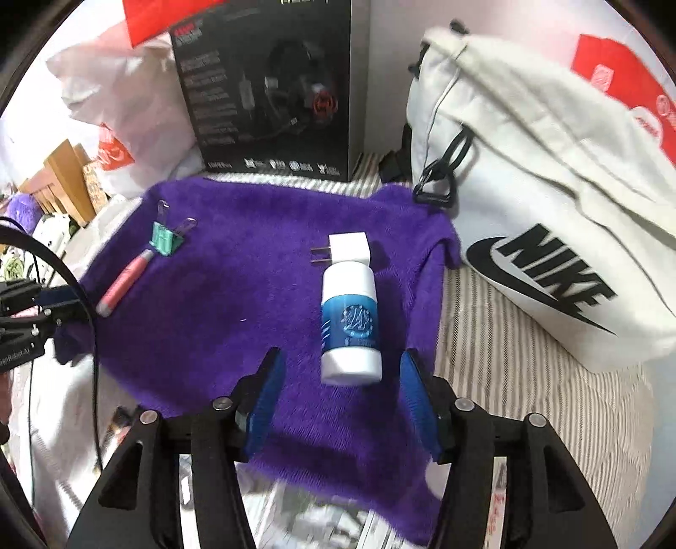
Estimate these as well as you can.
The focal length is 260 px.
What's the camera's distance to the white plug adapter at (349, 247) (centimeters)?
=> 19.2 centimeters
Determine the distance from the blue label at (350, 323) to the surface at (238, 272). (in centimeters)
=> 11.8 centimeters
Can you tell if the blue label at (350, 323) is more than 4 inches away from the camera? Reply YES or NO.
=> YES
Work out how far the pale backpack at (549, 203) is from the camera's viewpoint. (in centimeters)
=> 12.2 centimeters
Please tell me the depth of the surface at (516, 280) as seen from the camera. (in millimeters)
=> 168 millimeters
